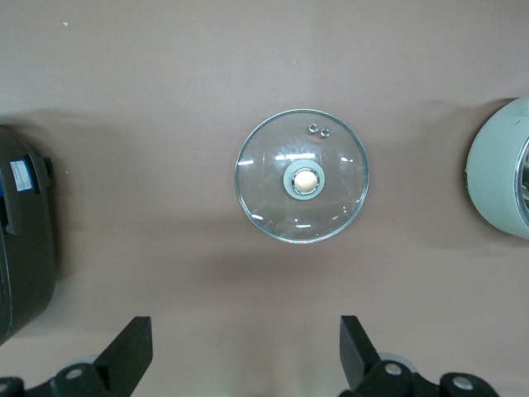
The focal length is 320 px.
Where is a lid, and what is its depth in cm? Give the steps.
Pixel: (301, 176)
Endpoints: (235, 176), (368, 176)
Size in the image = 368 - 235 = 133 px
Real size ≈ 23.7 cm
Distance from the camera = focal length × real size / size in the image = 320 × 23.7 / 133 = 57.0 cm
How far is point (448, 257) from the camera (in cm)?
60.6
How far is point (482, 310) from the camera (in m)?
0.63
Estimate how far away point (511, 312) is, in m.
0.63
